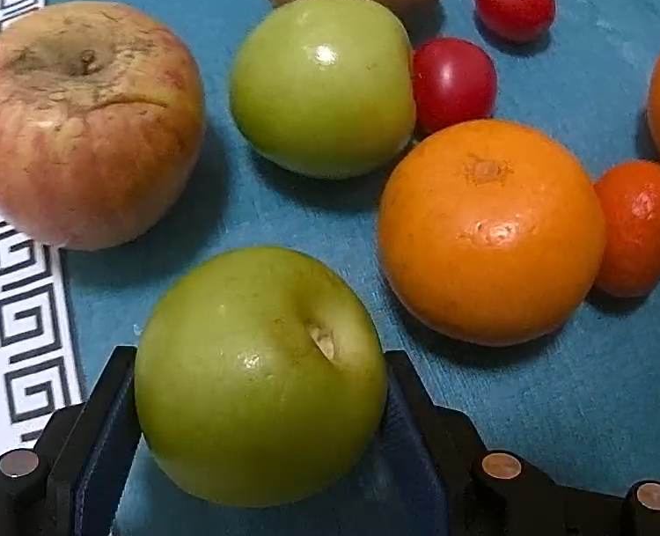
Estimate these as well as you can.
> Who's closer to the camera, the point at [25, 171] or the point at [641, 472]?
the point at [25, 171]
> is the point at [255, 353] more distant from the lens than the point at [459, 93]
no
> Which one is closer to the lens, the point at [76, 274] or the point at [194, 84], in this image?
the point at [194, 84]
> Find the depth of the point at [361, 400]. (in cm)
approximately 9.4 centimeters
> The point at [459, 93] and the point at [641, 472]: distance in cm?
approximately 12.4 centimeters
